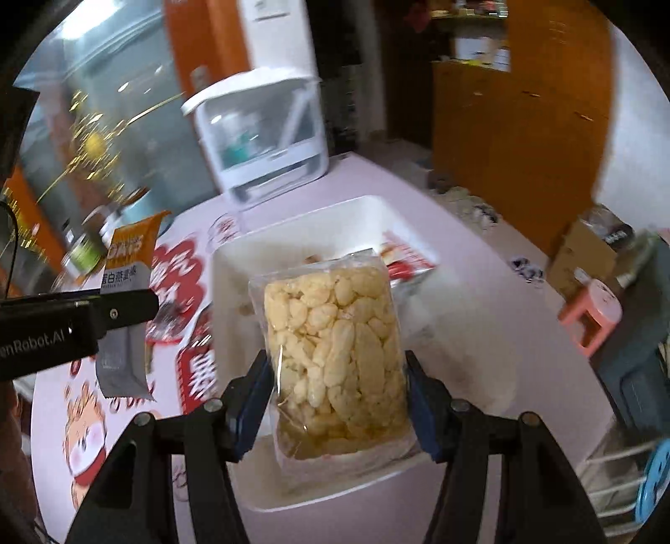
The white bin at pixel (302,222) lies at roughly 14 inches from the camera.
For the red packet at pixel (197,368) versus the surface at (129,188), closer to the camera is the red packet at pixel (197,368).
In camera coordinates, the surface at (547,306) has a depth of 11 inches.
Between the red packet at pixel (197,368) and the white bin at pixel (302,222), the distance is 10 inches.
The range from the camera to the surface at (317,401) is 4 inches.
